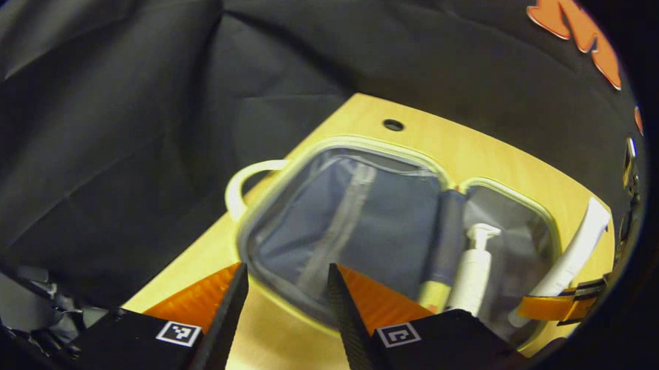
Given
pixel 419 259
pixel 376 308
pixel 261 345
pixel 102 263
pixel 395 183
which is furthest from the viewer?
pixel 102 263

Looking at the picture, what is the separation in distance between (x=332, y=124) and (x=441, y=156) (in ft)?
0.866

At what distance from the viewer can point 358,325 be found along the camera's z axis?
84 millimetres

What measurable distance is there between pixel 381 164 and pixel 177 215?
721mm

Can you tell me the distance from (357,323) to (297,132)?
2.427 ft

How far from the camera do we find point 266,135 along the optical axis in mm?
757

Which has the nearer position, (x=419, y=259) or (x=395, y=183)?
(x=419, y=259)

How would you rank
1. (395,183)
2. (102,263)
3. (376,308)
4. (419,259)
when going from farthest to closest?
(102,263) → (395,183) → (419,259) → (376,308)

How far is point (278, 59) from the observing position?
1.951 feet

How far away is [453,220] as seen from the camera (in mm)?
266

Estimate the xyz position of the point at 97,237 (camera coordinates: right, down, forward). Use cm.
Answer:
(-68.0, 20.3, 44.1)

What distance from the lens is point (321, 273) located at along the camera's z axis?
0.237 m

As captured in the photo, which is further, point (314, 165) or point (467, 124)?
point (467, 124)

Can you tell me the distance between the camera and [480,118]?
0.528 metres

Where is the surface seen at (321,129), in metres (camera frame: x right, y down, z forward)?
(-0.015, -0.140, 0.516)

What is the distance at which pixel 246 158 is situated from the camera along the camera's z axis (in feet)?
2.638

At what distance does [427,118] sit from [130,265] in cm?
112.6

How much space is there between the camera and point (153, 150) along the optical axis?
1.716 ft

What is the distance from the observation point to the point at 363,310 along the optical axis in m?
0.097

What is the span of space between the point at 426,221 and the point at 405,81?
44.2 centimetres

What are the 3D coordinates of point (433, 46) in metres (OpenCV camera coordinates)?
(0.258, -0.350, 0.424)

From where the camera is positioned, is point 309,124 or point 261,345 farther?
point 309,124

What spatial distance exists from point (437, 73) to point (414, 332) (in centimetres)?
60.0
